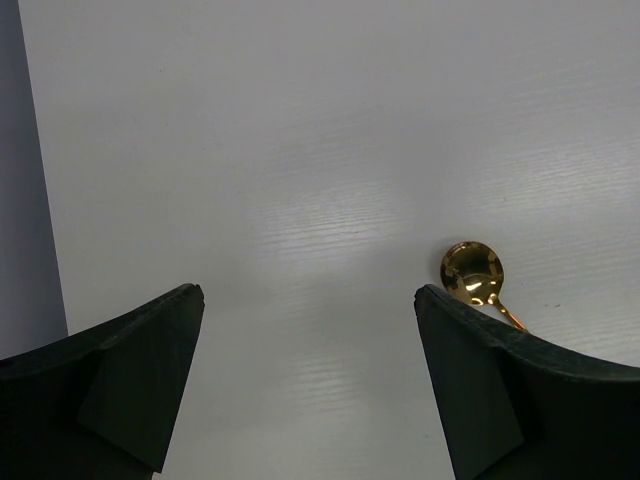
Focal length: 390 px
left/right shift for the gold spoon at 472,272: Right 99 millimetres
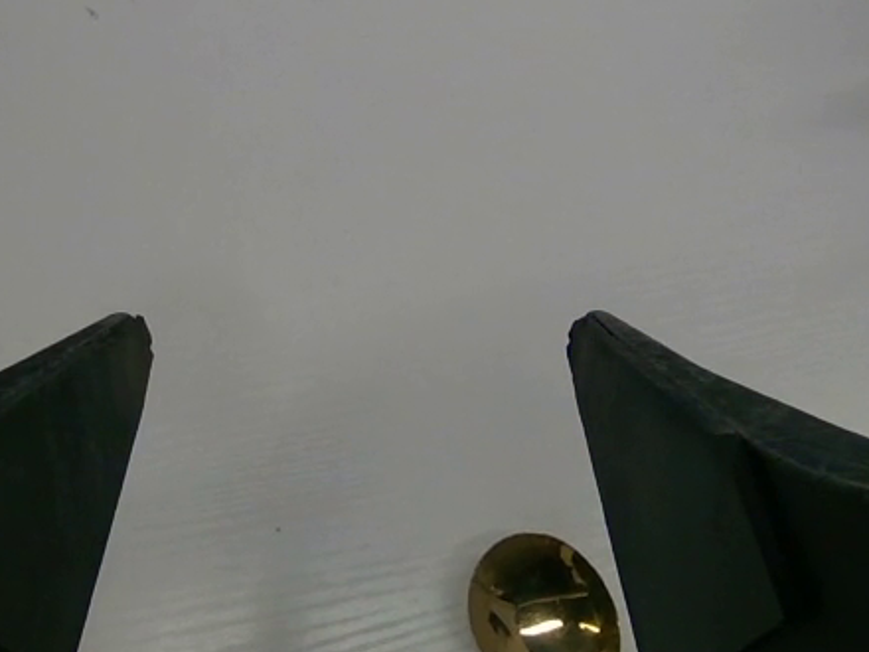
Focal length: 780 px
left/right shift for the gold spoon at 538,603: Right 45 millimetres
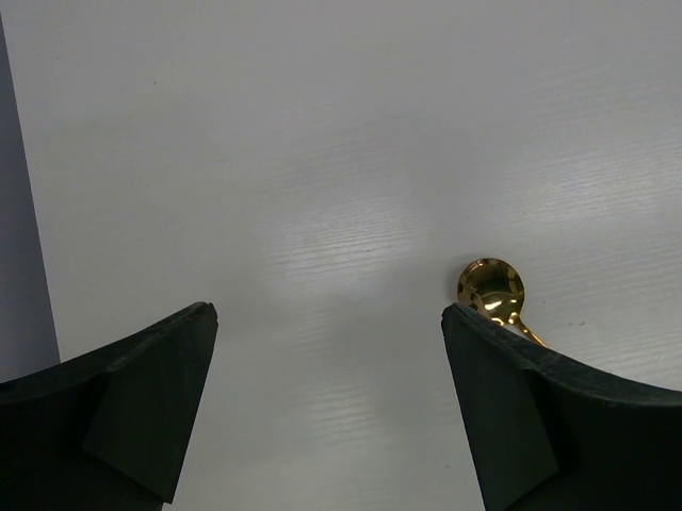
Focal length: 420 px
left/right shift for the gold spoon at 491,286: Right 93 millimetres
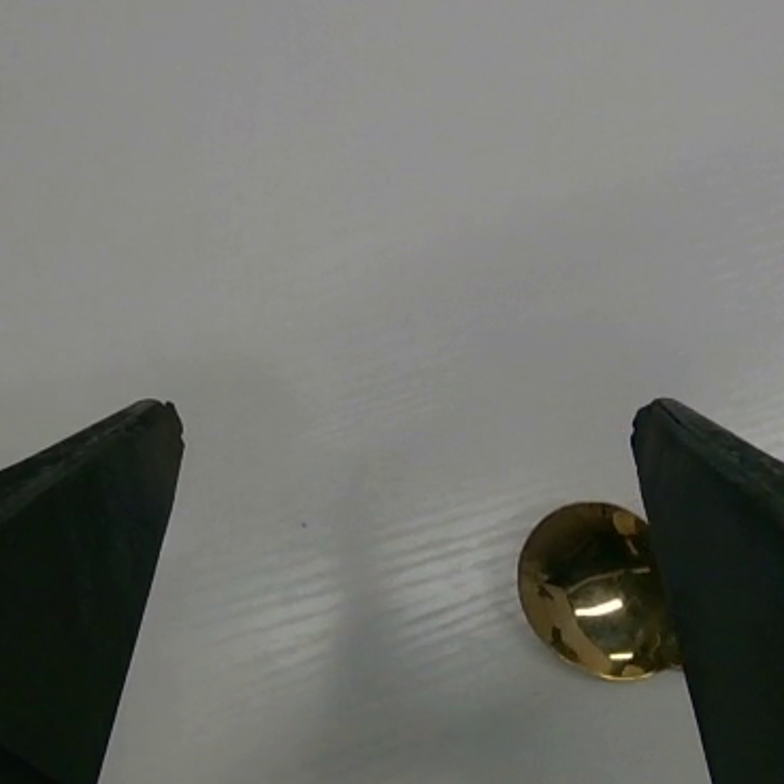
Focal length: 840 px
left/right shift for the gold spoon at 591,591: Right 41 millimetres
